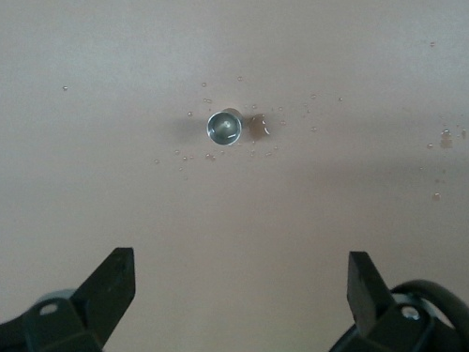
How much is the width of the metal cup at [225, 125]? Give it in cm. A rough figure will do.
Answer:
5 centimetres
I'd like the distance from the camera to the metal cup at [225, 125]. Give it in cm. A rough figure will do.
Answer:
52 centimetres
